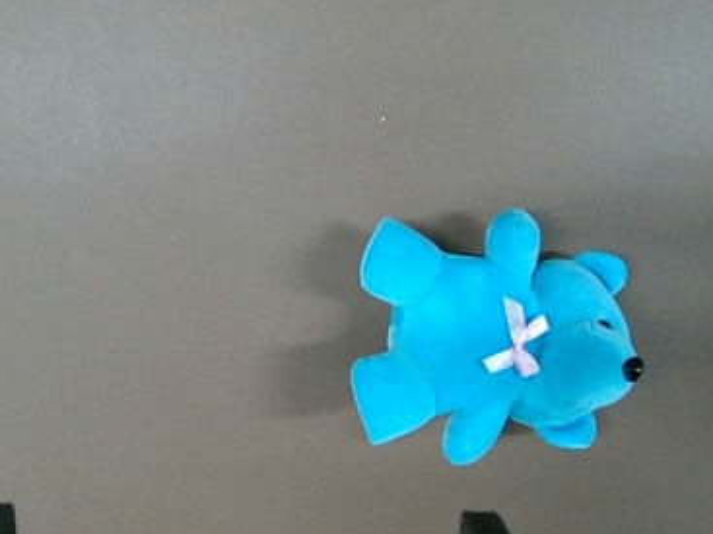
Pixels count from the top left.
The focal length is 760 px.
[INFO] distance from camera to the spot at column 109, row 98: 51.6 centimetres
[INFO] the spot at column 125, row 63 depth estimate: 51.3 centimetres
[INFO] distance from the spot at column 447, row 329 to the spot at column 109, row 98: 28.2 centimetres
